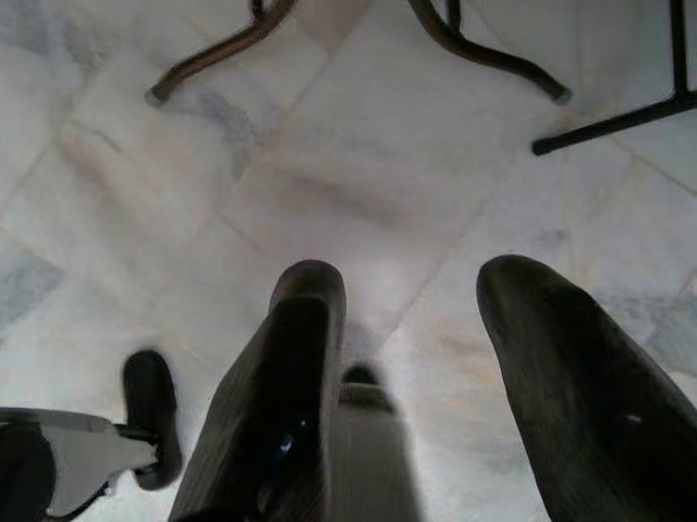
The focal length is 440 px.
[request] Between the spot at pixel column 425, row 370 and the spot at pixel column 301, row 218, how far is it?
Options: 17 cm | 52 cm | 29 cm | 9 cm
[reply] 29 cm
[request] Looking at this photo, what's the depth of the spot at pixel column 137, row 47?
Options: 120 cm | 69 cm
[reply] 69 cm
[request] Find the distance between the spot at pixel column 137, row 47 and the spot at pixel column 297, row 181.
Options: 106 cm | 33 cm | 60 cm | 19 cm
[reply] 33 cm
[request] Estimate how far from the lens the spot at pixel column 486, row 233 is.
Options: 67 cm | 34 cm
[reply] 67 cm
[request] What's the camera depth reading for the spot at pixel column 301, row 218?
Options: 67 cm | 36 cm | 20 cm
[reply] 67 cm
